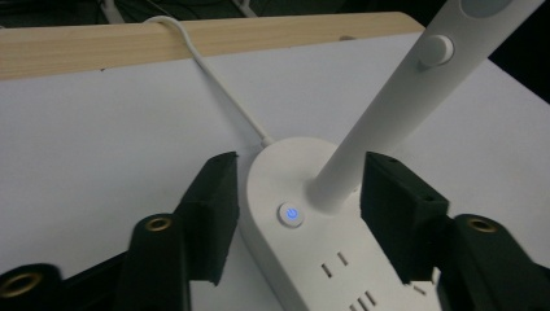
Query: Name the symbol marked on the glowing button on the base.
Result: A power symbol
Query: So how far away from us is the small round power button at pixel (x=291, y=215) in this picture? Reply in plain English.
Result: I'd say 16.4 centimetres.
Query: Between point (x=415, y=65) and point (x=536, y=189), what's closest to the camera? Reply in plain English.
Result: It looks like point (x=415, y=65) is nearer.
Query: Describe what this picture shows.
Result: A white device with an upright arm, a lit blue power symbol and a white cable sits on a white-covered table between two black gripper fingers.
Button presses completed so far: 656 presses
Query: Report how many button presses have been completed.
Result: 656 presses
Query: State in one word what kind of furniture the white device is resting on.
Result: Table
